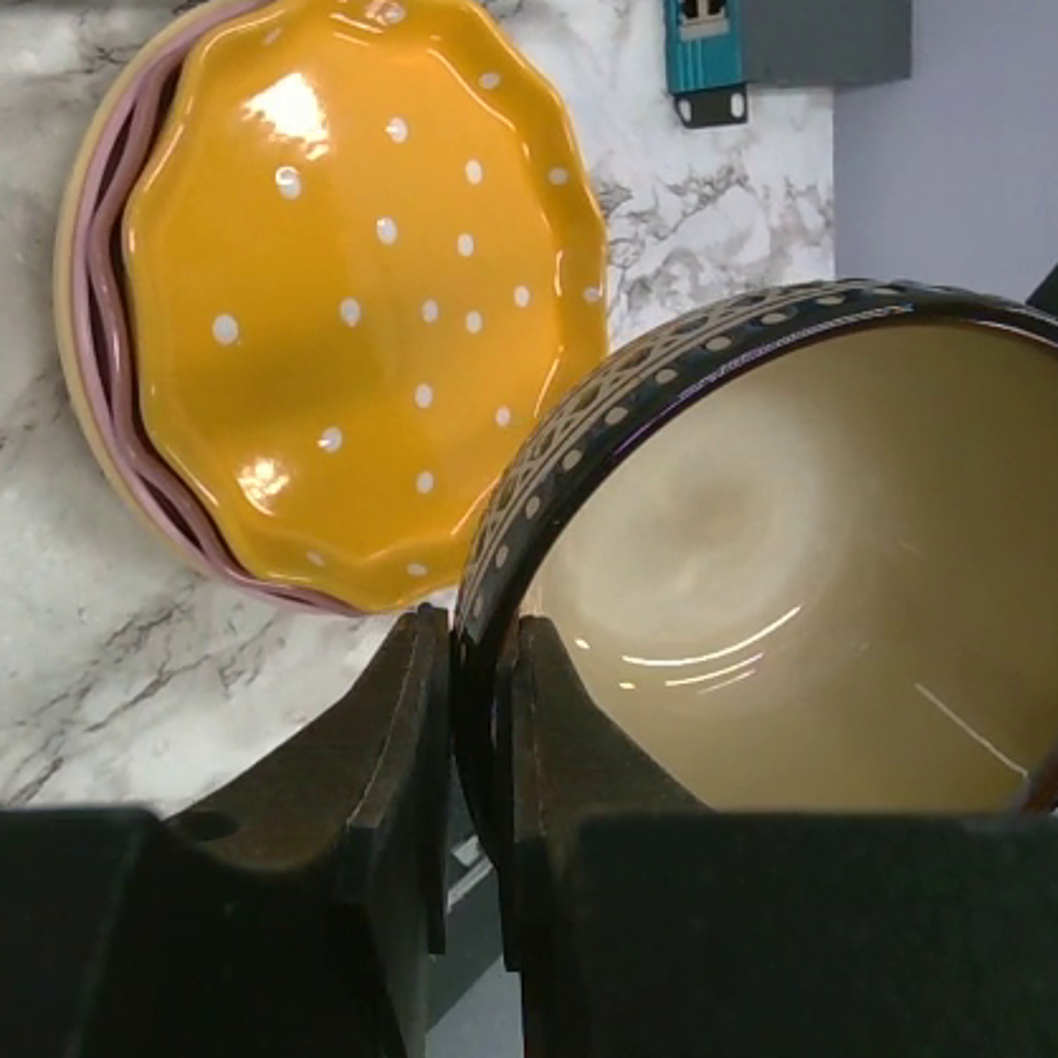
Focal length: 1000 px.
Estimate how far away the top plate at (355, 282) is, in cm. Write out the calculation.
Real span ≈ 19.2 cm
Edges: (248, 568), (477, 5)
Span in pixels = √((477 - 248)² + (568 - 5)²) = 608 px
Depth = focal length × real span / span in pixels = 1000 × 19.2 / 608 = 31.6 cm
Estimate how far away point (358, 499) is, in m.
0.327
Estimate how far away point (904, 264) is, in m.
0.779
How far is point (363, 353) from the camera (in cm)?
32.0
